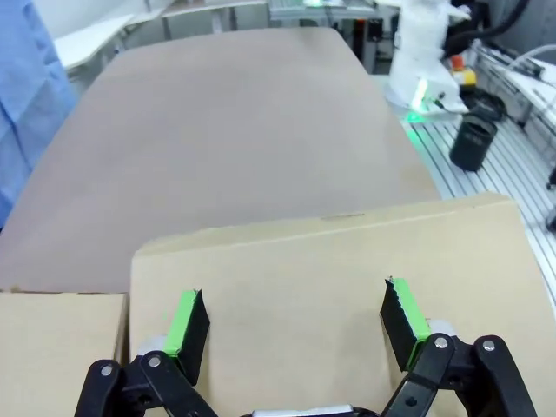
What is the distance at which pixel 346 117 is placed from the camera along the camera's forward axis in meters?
0.45

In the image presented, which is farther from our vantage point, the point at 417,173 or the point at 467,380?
the point at 417,173

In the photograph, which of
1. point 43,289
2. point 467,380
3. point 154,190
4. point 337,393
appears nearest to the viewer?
point 467,380

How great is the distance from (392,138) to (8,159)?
0.64 metres

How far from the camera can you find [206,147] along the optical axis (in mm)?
414

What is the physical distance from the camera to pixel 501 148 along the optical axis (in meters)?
0.62

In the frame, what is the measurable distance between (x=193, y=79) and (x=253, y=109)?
17.7 centimetres

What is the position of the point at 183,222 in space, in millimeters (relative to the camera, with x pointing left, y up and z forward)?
(102, -10, 332)

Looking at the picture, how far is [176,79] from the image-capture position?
1.847 feet

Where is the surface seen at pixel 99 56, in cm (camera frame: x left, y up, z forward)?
(65.0, 57.2, 91.8)

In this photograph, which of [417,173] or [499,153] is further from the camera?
[499,153]

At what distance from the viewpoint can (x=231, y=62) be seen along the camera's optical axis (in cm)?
59.7

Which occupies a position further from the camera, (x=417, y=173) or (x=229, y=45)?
(x=229, y=45)

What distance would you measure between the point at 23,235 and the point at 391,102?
2.570 ft

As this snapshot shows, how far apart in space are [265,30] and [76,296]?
0.78 m

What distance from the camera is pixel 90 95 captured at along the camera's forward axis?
0.56 meters

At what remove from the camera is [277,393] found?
12.8cm

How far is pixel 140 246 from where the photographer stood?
0.31 meters

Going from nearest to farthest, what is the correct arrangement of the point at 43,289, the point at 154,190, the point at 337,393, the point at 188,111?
the point at 337,393
the point at 43,289
the point at 154,190
the point at 188,111

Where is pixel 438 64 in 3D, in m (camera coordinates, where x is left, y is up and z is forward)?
(-0.382, 0.354, 0.627)

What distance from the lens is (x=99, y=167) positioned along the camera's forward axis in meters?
0.40

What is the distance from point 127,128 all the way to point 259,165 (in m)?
0.25

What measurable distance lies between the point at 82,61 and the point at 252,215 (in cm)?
92.3
